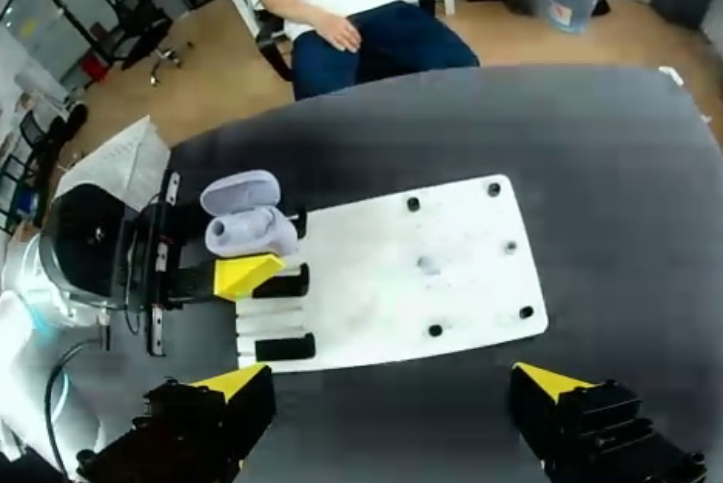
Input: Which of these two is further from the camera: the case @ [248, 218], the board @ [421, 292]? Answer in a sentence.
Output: Seen from the camera, of the case @ [248, 218] and the board @ [421, 292] the further one is the board.
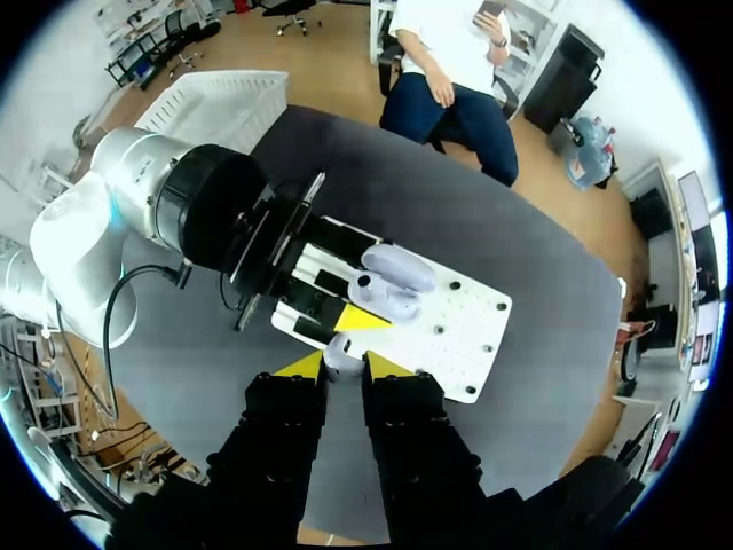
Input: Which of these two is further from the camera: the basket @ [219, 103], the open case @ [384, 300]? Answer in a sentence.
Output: Seen from the camera, of the basket @ [219, 103] and the open case @ [384, 300] the further one is the basket.
